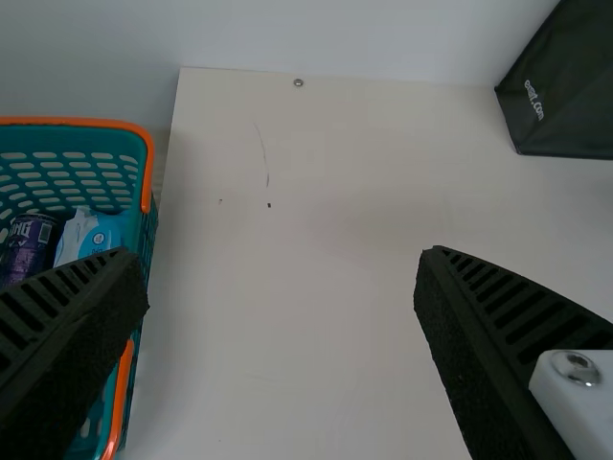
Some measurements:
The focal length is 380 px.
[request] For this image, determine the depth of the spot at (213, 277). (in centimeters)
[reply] Around 40 cm.
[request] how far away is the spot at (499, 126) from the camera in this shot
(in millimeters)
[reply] Its depth is about 552 mm.
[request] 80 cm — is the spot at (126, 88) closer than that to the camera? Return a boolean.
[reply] True
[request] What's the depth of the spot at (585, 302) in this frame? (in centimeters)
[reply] Its depth is about 44 cm.
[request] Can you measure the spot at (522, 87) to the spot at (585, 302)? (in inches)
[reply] approx 12 in
